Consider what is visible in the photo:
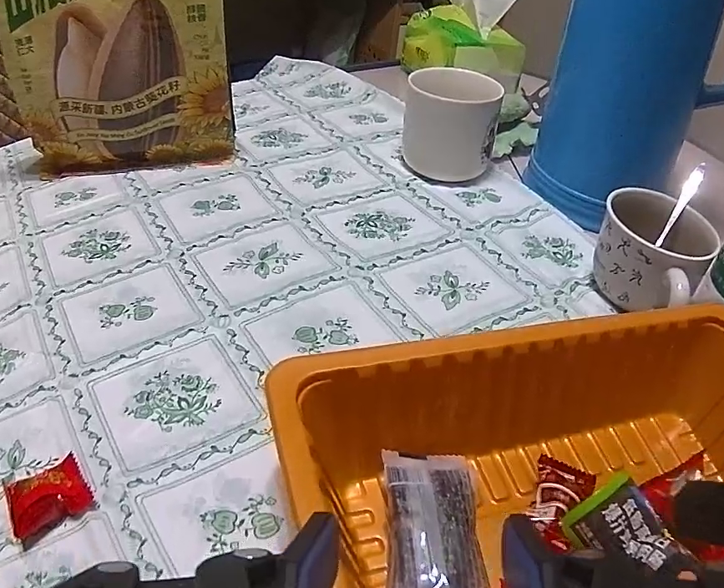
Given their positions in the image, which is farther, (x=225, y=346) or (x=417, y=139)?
(x=417, y=139)

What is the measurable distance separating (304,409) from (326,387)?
0.015m

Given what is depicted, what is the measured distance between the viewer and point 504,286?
0.433 metres

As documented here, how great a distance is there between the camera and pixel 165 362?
35.5cm

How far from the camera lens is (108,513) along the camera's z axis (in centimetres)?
27.5

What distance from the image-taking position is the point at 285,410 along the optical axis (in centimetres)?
25.4

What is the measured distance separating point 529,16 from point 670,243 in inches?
41.99

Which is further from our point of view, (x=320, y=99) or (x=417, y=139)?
(x=320, y=99)

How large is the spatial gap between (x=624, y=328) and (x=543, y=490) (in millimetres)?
95

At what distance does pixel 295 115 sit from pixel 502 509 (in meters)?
0.473

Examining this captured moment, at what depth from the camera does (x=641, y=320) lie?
12.27 inches

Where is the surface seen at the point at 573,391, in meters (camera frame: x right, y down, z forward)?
(0.112, 0.050, 0.314)

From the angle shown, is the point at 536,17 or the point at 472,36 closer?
the point at 472,36

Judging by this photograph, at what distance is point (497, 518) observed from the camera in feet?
0.941

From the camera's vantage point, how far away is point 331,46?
1.343 metres

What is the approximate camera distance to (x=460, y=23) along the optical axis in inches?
26.75

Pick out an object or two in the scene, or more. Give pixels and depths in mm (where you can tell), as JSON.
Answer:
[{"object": "sunflower seed bag", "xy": [114, 31], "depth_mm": 441}, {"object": "clear black-speckled bar", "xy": [436, 549]}, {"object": "red candy", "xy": [48, 499], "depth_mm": 261}, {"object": "orange plastic tray", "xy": [524, 365], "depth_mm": 297}, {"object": "black-and-green packet", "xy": [632, 524], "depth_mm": 254}, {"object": "white mug", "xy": [450, 123], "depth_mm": 500}]

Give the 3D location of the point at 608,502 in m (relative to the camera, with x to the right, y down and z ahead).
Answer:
(0.112, 0.094, 0.257)
